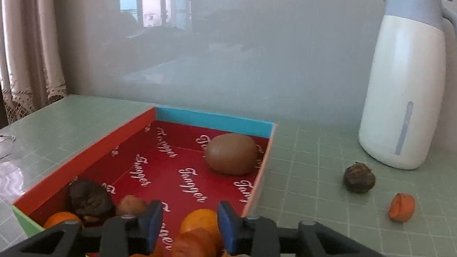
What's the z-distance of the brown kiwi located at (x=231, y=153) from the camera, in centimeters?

29

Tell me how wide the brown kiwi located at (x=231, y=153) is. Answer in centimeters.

6

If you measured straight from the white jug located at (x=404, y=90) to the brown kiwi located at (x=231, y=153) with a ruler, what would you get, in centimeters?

25

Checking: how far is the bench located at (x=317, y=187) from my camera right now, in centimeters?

27

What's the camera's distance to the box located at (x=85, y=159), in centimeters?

25

